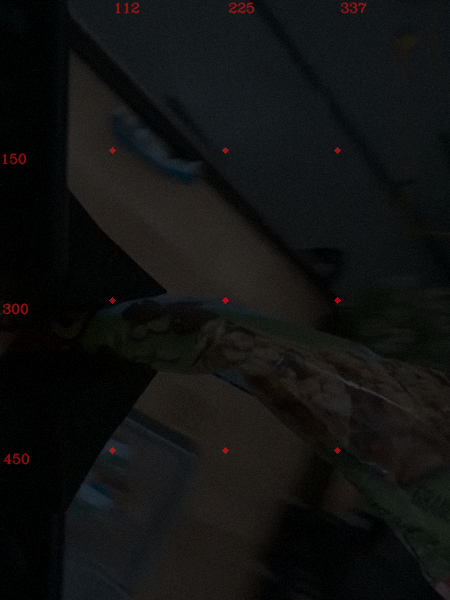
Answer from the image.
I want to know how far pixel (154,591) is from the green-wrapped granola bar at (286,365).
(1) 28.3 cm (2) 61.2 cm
(2)
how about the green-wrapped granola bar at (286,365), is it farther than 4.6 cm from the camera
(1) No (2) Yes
(2)
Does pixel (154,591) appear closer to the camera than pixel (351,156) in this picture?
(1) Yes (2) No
(1)
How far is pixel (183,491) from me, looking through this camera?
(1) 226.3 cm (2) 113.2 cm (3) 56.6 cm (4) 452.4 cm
(3)
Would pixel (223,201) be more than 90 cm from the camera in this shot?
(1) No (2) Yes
(1)
